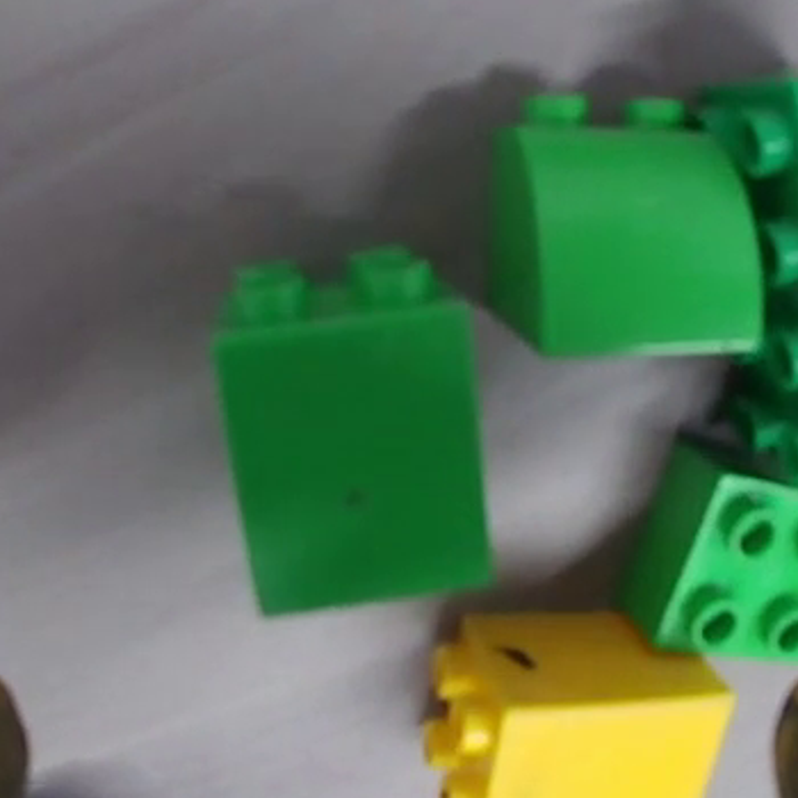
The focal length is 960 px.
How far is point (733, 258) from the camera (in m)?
0.121
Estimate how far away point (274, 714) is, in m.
0.157
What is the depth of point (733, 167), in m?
0.127
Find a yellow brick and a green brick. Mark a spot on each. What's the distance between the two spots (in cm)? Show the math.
Yellow brick: pixel (575, 739), depth: about 12.8 cm
Green brick: pixel (347, 384), depth: about 11.6 cm
Gap across the image: about 6.5 cm
Depth gap = 12.8 - 11.6 = 1.2 cm
Distance = sqrt(gap across the image^2 + depth gap^2) = sqrt(6.5^2 + 1.2^2) = 6.6 cm
